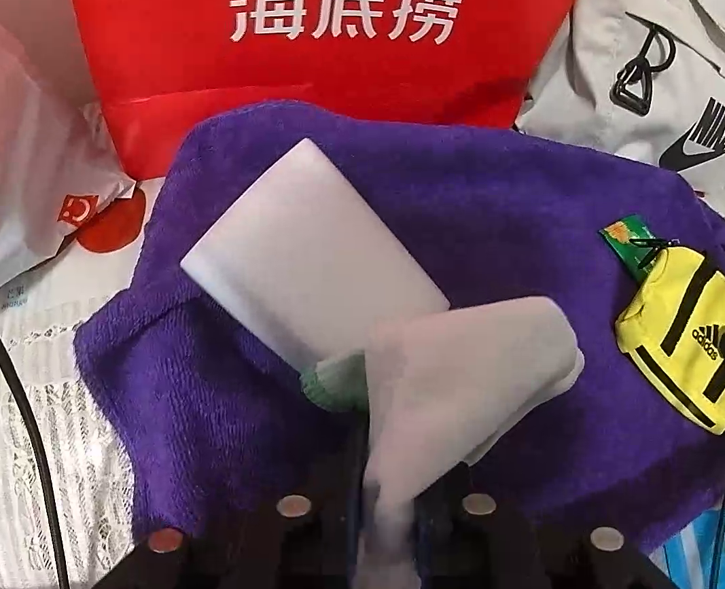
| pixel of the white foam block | (x=315, y=248) |
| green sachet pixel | (x=628, y=238) |
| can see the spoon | no |
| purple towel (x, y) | (x=458, y=201) |
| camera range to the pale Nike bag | 19 centimeters |
